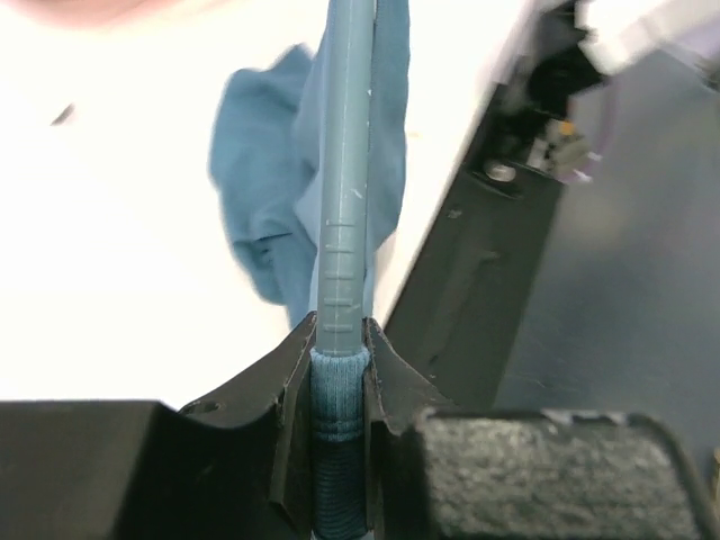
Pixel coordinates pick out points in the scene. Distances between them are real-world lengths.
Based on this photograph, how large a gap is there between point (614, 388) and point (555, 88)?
1.072ft

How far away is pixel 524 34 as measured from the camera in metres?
0.594

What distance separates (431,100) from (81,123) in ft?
1.248

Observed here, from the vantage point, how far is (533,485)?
3.0cm

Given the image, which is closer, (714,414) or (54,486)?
(54,486)

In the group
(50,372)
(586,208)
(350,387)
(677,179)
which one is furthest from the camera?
(677,179)

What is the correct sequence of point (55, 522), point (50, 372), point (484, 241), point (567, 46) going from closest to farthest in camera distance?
point (55, 522) → point (50, 372) → point (567, 46) → point (484, 241)

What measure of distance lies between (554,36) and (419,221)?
0.717ft

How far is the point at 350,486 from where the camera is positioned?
0.098m

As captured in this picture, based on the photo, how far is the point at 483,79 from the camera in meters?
0.557

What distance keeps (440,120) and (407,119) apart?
0.137 ft

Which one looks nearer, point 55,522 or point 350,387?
point 55,522

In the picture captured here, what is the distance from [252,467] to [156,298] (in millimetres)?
395

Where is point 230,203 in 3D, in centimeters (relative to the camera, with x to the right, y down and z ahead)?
(-11.7, -6.6, 40.4)

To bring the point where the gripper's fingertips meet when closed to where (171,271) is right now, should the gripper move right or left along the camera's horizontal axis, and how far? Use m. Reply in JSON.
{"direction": "left", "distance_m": 0.171}

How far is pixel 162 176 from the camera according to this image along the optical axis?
0.438 meters

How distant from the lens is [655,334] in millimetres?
514

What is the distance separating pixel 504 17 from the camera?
593 mm

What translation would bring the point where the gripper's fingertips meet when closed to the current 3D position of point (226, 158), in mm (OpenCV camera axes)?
(-124, -132, 284)

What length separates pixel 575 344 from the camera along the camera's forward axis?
1.601ft

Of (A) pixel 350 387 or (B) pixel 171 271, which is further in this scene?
(B) pixel 171 271

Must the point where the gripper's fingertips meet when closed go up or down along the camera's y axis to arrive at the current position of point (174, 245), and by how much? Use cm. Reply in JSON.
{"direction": "up", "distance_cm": 4.5}

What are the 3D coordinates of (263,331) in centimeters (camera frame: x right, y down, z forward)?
(-8.9, 5.3, 42.1)

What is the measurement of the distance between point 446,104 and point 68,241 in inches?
17.09

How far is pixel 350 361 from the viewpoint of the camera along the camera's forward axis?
3.96 inches

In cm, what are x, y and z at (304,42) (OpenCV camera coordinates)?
(-6.2, -27.2, 51.4)

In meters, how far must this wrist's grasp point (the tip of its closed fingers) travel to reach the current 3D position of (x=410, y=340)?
0.309
